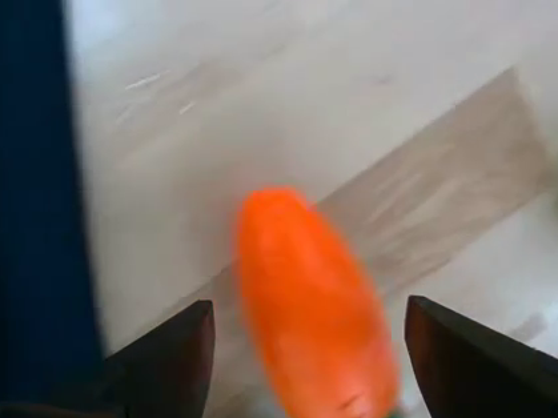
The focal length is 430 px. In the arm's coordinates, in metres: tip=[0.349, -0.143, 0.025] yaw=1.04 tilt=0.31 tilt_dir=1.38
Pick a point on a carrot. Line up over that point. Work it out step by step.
Carrot: pixel (313, 325)
Spot straight below the gripper: (307, 318)
Error right in the picture ≈ -0.001 m
Error up in the picture ≈ 0.001 m
Picture right, in the arm's axes = (cos(yaw), sin(yaw)) = (cos(1.04), sin(1.04)) = (0.506, 0.862)
Picture up, in the arm's axes = (-sin(yaw), cos(yaw)) = (-0.862, 0.506)
Move = error right × picture right + error up × picture up = -0.001 × (0.506, 0.862) + 0.001 × (-0.862, 0.506) = (-0.001, 0.000) m
New position = tip + move = (0.349, -0.143) + (-0.001, 0.000) = (0.348, -0.143) m
Distance to move = √((-0.001)² + 0.000²) = 0.001 m
Lined up to begin with (within 0.02 m)? 0.001 < 0.02, so yes
